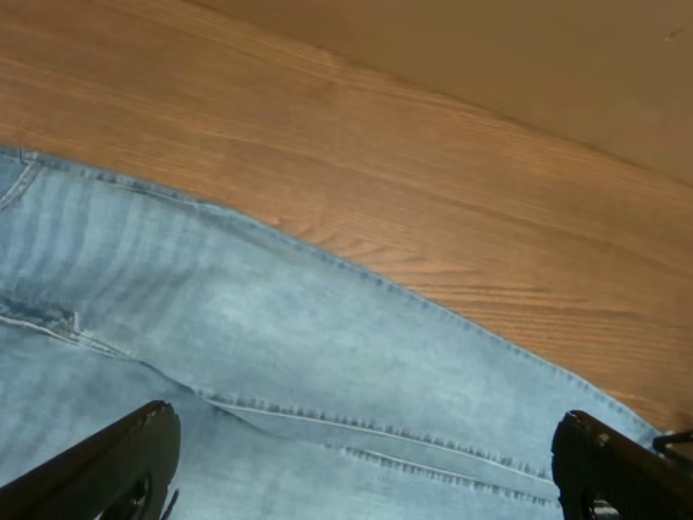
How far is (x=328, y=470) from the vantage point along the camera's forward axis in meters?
0.488

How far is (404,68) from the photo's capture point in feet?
2.094

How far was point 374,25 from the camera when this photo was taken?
57.7 cm

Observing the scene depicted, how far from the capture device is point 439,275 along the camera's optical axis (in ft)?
1.931

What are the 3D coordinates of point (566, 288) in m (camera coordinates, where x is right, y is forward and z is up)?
(0.308, 0.640, -0.039)

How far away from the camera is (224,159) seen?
0.552m

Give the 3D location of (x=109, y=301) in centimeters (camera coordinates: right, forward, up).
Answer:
(-23.5, 47.5, -4.1)

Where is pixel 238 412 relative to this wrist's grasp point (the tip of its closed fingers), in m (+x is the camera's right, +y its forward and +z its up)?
(-0.112, 0.384, -0.120)

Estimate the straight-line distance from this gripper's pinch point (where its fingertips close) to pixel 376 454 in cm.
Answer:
44.7

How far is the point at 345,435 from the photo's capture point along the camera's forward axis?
0.502m

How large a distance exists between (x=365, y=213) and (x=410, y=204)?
64 millimetres

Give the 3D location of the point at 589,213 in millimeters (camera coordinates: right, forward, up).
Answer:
(369, 691, 71)

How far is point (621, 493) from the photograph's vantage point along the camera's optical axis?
2.79 inches

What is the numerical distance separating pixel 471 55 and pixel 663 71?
237 millimetres

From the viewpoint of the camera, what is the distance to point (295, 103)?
0.600m

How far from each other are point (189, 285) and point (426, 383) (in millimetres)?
286

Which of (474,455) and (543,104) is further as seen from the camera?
(543,104)

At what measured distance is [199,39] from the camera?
58.7 cm

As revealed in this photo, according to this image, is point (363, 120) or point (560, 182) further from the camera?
point (560, 182)

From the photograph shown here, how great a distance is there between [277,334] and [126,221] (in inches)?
7.74

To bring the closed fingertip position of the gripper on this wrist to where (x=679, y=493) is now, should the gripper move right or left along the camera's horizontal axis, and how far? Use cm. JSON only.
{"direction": "right", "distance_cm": 4.0}

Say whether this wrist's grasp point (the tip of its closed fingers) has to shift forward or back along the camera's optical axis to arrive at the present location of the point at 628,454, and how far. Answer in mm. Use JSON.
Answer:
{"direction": "back", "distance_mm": 25}

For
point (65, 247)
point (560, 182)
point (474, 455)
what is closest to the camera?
point (65, 247)

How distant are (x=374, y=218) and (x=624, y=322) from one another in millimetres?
397

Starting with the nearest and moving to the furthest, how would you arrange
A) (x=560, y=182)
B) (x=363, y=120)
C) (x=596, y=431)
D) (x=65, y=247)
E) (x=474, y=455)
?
(x=596, y=431) < (x=65, y=247) < (x=474, y=455) < (x=363, y=120) < (x=560, y=182)

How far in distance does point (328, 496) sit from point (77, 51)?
0.559 metres
